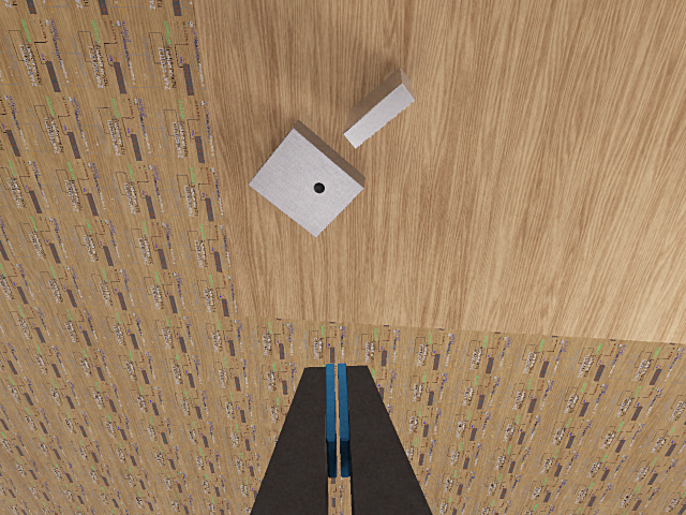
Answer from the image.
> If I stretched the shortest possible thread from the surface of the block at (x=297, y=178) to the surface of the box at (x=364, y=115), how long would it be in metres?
0.039
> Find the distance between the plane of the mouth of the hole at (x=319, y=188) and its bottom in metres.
0.023
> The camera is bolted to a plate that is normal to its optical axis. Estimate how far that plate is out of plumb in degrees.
58
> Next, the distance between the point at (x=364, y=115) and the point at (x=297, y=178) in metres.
0.117
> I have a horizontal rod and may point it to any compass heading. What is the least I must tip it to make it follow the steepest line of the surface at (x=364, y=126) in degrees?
1
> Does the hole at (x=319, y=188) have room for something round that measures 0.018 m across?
No
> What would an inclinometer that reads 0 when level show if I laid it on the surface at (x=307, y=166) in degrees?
0
